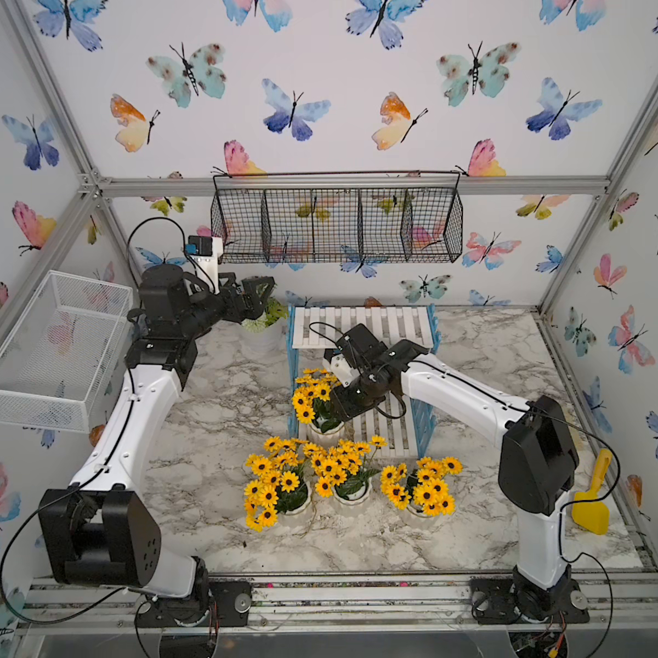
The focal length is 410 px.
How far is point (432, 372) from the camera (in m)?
0.607
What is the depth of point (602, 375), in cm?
103.7
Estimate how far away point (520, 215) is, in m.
1.040
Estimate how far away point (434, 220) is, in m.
1.000
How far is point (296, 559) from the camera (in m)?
0.807
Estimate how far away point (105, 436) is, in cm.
47.3
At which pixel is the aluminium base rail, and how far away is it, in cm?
(406, 600), 76.6 cm
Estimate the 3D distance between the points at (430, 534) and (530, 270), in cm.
78.2
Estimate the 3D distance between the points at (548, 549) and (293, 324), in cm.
55.7
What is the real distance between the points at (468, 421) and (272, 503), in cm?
35.5
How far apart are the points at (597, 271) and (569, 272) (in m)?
0.097
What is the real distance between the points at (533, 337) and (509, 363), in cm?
13.7
